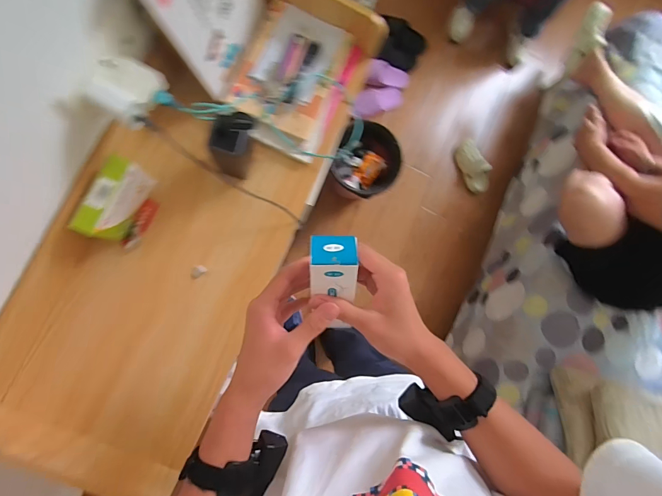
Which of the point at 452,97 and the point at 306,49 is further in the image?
the point at 452,97

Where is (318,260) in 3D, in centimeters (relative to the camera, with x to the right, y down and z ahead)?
(-1.2, 1.2, 34.1)

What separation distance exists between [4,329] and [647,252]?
1.62 meters

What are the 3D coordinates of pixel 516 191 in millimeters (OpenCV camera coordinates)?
(823, -251, 1571)

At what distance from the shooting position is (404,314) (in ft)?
1.22

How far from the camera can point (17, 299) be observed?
0.47m

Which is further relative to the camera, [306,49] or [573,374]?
[573,374]

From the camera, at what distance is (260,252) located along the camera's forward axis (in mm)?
608

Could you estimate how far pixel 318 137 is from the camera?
0.61 metres

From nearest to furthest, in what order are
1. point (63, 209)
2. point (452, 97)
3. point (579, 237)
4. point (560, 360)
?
point (63, 209) → point (579, 237) → point (560, 360) → point (452, 97)

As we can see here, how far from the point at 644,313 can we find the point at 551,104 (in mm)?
954

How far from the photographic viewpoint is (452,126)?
164.5 centimetres

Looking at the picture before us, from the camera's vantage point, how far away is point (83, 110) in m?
0.43

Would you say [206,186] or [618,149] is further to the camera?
[618,149]

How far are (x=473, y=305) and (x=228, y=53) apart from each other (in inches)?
50.50

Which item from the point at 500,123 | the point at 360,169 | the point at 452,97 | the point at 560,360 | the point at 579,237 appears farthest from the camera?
the point at 500,123

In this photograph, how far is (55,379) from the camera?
1.770ft

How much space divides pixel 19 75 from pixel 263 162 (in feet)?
1.05

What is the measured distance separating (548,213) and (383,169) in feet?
2.11

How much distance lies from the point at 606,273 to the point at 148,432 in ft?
5.00

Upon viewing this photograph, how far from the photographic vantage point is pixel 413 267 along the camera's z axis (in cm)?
157.9

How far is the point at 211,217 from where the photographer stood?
0.59 metres

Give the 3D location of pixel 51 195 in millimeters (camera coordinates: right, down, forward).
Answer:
(-398, -75, 504)
